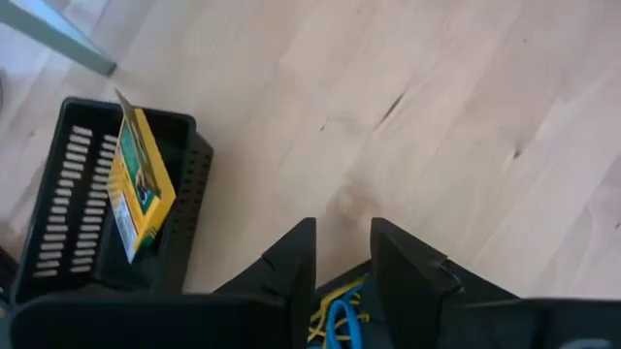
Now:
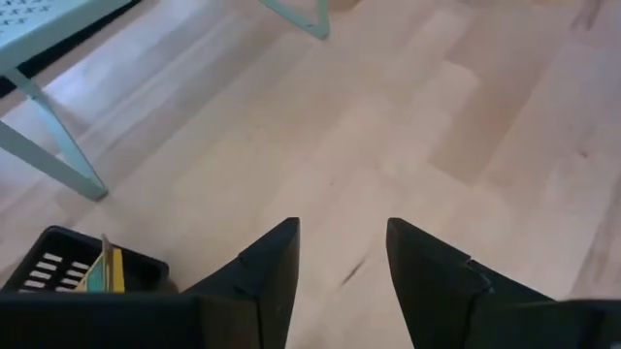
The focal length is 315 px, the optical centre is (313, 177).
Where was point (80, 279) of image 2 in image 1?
[116, 151]
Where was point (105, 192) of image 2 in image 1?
[113, 65]
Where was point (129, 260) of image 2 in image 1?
[153, 118]
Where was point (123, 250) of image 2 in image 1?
[145, 109]
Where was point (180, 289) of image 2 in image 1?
[215, 149]
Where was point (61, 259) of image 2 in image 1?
[91, 132]
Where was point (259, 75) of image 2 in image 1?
out of view
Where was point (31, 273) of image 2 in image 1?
[68, 146]
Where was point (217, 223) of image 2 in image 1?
[237, 78]
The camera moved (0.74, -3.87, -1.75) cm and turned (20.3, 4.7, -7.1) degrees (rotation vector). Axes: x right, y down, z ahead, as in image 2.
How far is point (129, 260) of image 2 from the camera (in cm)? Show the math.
In image 1: (153, 118)
Lens distortion: small
With the camera's turn undone = (153, 118) rotated by (-20.3, -4.7, 7.1) degrees = (123, 209)
Parallax in y = 209 - 260 = -51 px
Pixels from centre = 209 - 177 = 32 px
Depth = (focal length * move down - pixels from centre * move ahead) / parallax = (315 * (-3.87) - 32 * (-1.75)) / (-51) = (-1219.05 - (-56)) / (-51) = -1163.05 / (-51) = 22.8 cm
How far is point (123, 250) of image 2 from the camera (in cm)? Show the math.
In image 1: (145, 109)
Lens distortion: small
With the camera's turn undone = (145, 109) rotated by (-20.3, -4.7, 7.1) degrees = (118, 199)
Parallax in y = 199 - 250 = -51 px
Pixels from centre = 199 - 177 = 22 px
Depth = (focal length * move down - pixels from centre * move ahead) / parallax = (315 * (-3.87) - 22 * (-1.75)) / (-51) = (-1219.05 - (-38.5)) / (-51) = -1180.55 / (-51) = 23.1 cm
